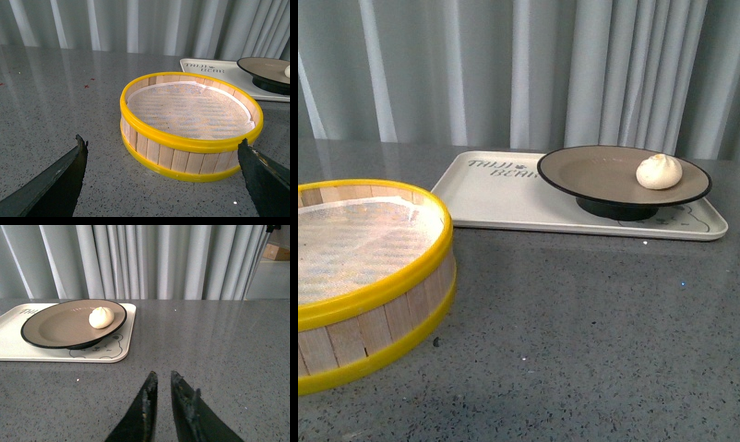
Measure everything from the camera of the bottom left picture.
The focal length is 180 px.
So how far away from us is point x=262, y=405 in this picture? Round it.

27 cm

So how far away from us is the bun seen at x=101, y=318 in this picture? Round it.

41 cm

So how far away from us is point x=188, y=342 in this picture? Round it.

42 cm

So how far away from us is point x=193, y=348 in this picture? Round it.

40 cm

